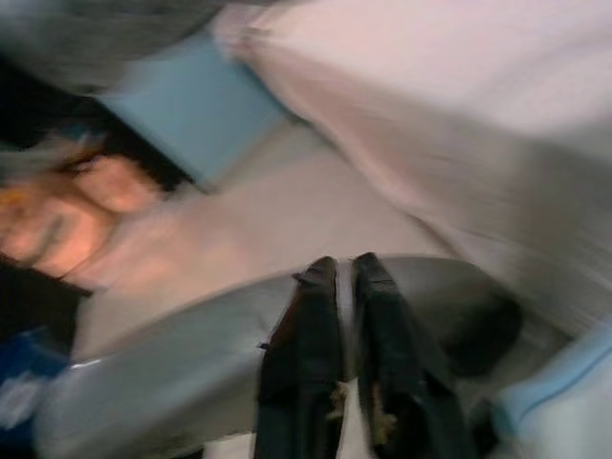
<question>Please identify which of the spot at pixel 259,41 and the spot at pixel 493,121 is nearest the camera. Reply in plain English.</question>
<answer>Between the spot at pixel 259,41 and the spot at pixel 493,121, the one closer to the camera is the spot at pixel 493,121.</answer>
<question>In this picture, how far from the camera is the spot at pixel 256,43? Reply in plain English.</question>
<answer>The range from the camera to the spot at pixel 256,43 is 85.6 centimetres.</answer>
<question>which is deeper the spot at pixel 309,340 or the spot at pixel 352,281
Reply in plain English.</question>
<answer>Of the pair the spot at pixel 309,340 and the spot at pixel 352,281, the one farther out is the spot at pixel 352,281.</answer>
